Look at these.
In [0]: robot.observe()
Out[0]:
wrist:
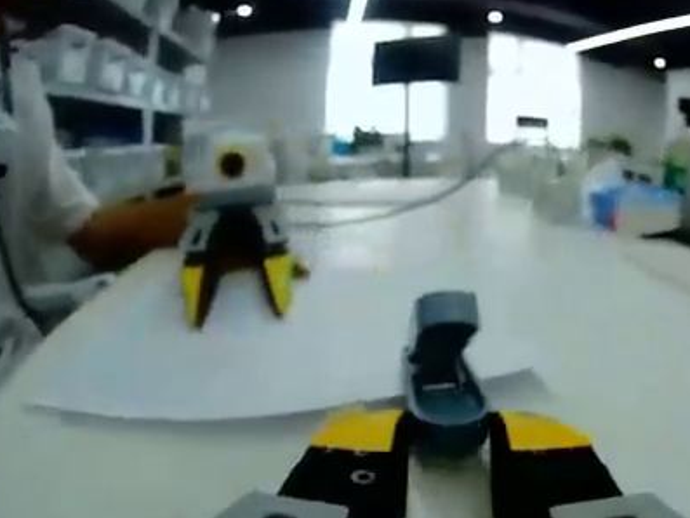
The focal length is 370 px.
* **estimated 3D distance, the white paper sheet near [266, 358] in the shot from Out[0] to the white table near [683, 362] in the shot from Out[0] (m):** 0.24
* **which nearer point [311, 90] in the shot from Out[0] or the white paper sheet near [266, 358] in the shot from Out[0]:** white paper sheet near [266, 358] in the shot from Out[0]
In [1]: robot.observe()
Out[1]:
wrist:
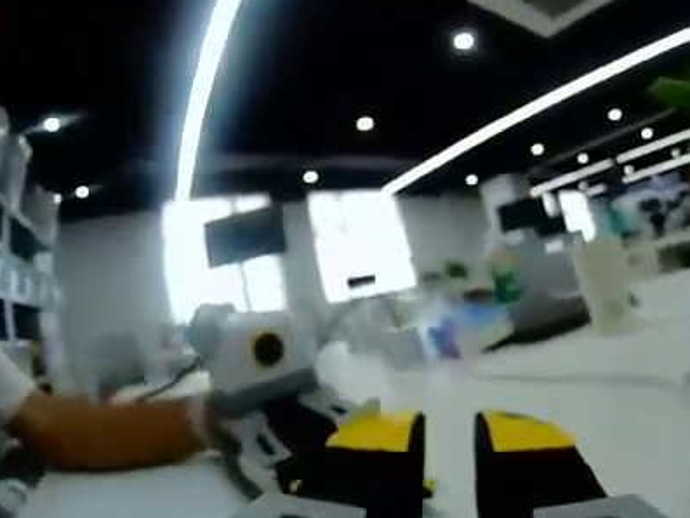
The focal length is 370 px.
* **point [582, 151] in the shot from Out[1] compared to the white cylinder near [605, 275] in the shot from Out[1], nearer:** white cylinder near [605, 275] in the shot from Out[1]
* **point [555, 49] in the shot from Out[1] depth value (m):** 2.74
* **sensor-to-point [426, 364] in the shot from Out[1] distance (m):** 0.56
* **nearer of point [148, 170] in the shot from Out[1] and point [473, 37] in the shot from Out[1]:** point [473, 37] in the shot from Out[1]
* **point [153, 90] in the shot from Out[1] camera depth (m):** 2.70
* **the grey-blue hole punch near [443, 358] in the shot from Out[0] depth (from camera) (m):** 0.12
